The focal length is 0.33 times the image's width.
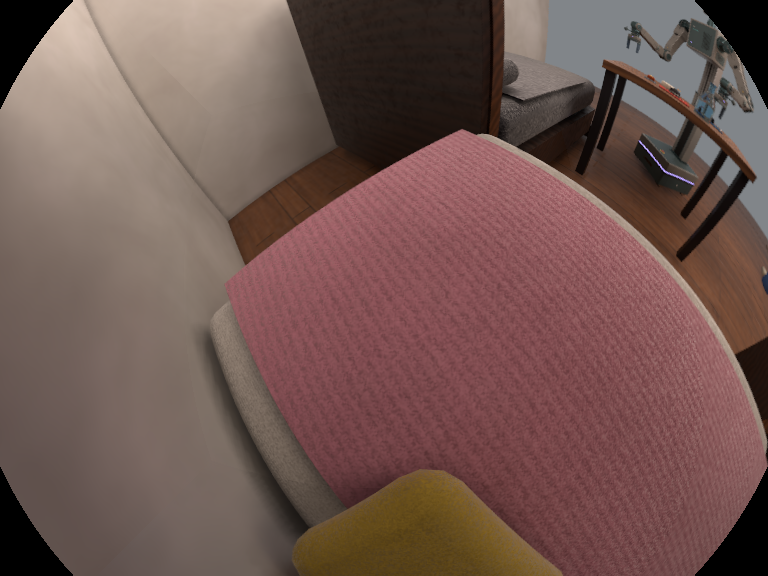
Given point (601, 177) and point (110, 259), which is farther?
point (601, 177)

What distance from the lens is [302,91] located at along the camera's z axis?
3.979 feet

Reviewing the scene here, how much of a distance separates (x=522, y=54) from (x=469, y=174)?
335.4 centimetres

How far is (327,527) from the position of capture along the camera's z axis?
0.165 metres

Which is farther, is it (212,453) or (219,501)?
(212,453)

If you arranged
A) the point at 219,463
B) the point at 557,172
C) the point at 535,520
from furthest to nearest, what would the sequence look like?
the point at 557,172 → the point at 219,463 → the point at 535,520

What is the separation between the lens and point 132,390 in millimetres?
191

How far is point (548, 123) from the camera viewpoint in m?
0.898

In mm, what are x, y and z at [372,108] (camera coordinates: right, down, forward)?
(-52, -818, 964)

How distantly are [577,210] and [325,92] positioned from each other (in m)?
1.428

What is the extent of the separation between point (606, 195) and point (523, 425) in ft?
5.496

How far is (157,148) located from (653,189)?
10.391 feet

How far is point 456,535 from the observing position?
0.132 meters

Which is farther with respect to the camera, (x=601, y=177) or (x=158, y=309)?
(x=601, y=177)

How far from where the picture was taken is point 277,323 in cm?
38.3

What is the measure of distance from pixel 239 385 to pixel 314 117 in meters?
1.682

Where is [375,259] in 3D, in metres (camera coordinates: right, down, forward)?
(-0.014, -0.046, 0.408)

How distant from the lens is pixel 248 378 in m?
0.371

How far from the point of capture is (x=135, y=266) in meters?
0.328

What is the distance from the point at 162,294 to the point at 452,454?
584 mm

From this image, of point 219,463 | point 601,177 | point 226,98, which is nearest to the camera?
point 219,463

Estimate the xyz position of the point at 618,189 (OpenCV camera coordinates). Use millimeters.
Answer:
(1584, -666, 1112)

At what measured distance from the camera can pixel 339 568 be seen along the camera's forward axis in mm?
123
